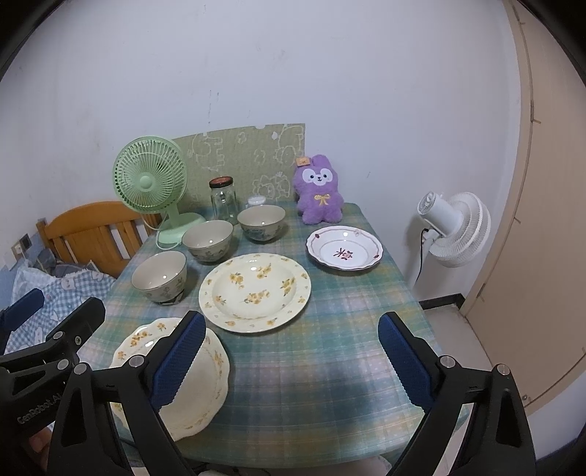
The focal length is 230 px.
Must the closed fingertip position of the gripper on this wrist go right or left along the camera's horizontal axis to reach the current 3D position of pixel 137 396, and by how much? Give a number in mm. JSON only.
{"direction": "left", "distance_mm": 49}

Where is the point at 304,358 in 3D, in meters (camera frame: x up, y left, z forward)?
(-0.163, -0.021, 0.318)

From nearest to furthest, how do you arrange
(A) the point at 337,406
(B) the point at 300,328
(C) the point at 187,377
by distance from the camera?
(A) the point at 337,406 → (C) the point at 187,377 → (B) the point at 300,328

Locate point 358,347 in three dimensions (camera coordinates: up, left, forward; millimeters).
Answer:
(-153, -107, 325)

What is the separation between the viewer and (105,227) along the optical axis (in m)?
0.742

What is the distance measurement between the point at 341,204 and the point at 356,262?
0.772ft

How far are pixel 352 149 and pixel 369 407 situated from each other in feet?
2.334

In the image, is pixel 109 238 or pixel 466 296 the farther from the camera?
pixel 466 296

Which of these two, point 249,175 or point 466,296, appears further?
point 466,296

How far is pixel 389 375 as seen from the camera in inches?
10.91

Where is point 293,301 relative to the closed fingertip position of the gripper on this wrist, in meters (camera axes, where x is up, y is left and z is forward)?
(-0.047, -0.003, 0.244)

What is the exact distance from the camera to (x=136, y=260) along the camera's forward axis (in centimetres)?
54.3

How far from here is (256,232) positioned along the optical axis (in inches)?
21.03

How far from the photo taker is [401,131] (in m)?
0.636

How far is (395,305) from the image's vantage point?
1.273 ft

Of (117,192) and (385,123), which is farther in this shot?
(385,123)

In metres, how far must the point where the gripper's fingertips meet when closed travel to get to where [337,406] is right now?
0.219

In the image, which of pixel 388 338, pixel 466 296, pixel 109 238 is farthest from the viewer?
pixel 466 296

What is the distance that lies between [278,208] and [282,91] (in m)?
0.373

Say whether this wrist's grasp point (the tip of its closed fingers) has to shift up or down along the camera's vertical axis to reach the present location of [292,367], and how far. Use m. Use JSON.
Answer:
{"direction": "down", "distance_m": 0.137}

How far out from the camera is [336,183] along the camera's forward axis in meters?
0.657

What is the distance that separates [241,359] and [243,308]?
10.2 cm

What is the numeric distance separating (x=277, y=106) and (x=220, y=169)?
282 mm

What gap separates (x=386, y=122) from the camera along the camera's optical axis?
0.621 m

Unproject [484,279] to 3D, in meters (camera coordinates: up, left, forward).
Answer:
(-0.164, -1.120, 0.943)

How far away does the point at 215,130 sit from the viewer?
622mm

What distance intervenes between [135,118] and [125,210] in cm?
36.3
